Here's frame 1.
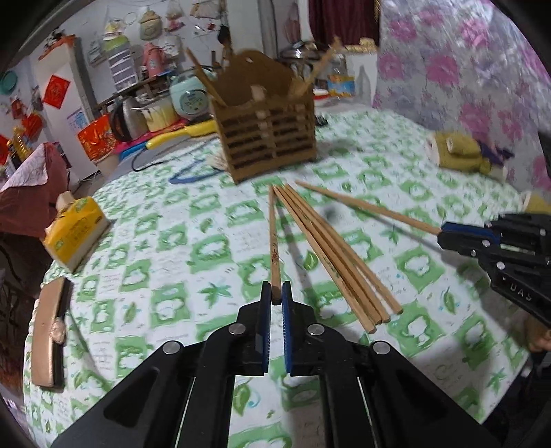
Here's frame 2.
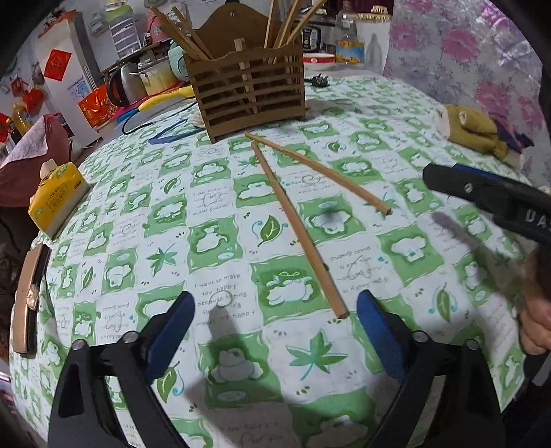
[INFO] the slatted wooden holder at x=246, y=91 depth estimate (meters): 0.221
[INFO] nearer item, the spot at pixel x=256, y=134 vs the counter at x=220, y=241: counter at x=220, y=241
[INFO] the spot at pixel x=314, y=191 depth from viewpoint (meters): 0.179
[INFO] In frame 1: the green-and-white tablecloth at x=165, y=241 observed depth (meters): 0.236
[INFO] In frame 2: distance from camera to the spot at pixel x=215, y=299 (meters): 0.129
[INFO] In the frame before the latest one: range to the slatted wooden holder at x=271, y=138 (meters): 0.281
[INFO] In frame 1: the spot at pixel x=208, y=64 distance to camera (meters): 1.637
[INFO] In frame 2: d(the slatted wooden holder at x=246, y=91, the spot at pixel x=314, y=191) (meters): 0.165
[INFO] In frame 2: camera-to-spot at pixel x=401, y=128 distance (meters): 0.244
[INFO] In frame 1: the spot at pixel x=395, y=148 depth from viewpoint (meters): 0.345
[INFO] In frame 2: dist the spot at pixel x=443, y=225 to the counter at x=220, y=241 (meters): 0.187
